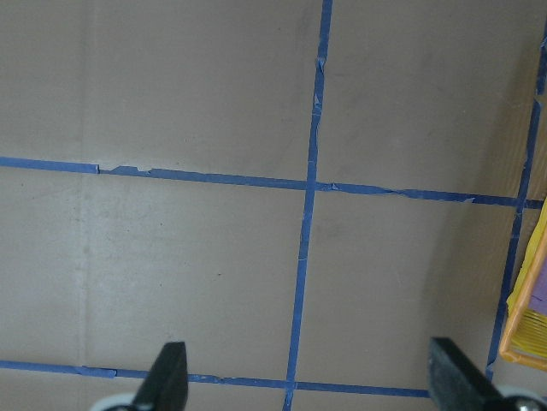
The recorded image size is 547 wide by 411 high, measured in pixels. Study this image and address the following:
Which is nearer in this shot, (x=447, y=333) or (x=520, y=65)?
(x=520, y=65)

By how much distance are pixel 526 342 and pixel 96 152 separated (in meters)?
0.49

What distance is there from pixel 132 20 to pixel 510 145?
1.389ft

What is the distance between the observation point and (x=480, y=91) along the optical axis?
42.0 cm

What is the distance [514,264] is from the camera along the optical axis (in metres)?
0.45

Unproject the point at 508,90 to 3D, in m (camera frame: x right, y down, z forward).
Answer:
(0.246, -0.120, 0.421)

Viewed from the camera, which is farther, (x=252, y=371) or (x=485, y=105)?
(x=252, y=371)

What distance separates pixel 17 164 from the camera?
427mm

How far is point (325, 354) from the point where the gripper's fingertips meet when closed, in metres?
0.33

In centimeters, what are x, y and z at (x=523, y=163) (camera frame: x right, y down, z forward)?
(26.9, -4.3, 43.3)

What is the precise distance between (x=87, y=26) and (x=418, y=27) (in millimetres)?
342

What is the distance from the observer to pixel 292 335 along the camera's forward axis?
46.0 cm

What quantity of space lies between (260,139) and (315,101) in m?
0.07

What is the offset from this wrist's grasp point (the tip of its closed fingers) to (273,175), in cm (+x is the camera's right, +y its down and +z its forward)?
(-1.6, -8.9, 27.2)

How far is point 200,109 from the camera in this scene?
1.378 feet

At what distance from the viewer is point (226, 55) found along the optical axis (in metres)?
0.41

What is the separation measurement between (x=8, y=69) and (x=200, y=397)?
42.2cm

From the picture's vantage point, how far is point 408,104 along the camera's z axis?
422mm

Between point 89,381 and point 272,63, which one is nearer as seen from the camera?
point 272,63

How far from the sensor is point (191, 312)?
1.491ft

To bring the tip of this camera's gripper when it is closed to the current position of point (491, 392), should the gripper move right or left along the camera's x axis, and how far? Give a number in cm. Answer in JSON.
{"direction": "right", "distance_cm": 4.9}

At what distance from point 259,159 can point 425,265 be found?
0.22m

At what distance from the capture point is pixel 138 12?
15.93 inches

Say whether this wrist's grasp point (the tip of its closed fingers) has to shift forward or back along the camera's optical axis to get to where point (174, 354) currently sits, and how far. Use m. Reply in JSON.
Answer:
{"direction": "back", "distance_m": 0.027}

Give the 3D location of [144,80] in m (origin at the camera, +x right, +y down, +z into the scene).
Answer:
(-0.142, -0.128, 0.415)
